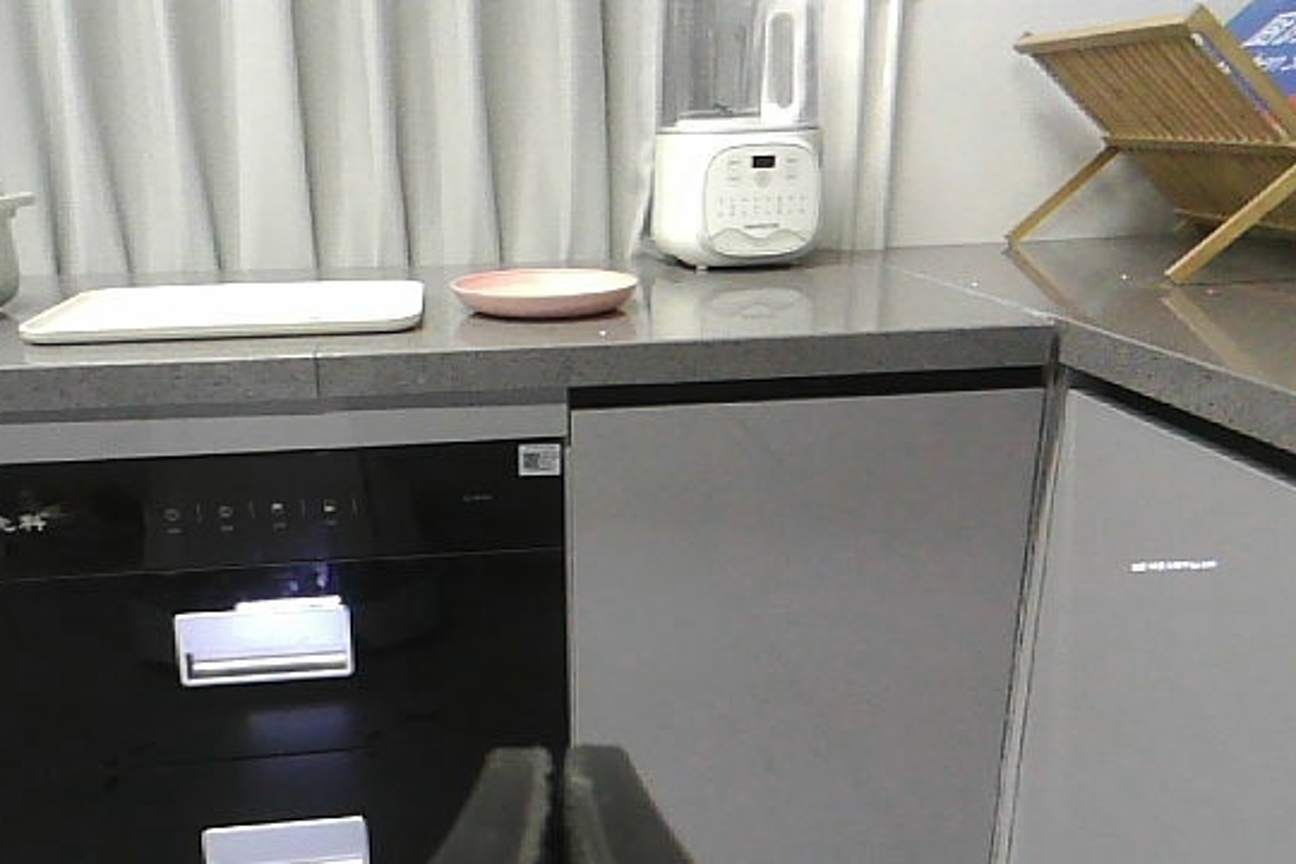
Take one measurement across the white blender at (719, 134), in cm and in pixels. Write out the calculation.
True size ≈ 19.3 cm
Edges: (656, 134), (817, 134)
Apparent size = 817 - 656 = 161 px
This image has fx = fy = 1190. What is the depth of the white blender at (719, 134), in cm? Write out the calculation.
Depth = focal length * true size / apparent size = 1190 * 19.3 / 161 = 142.7 cm
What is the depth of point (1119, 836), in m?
1.086
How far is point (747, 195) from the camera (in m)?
1.441
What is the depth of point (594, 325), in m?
1.162
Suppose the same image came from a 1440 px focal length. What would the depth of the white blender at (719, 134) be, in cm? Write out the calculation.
Depth = focal length * true size / apparent size = 1440 * 19.3 / 161 = 172.6 cm
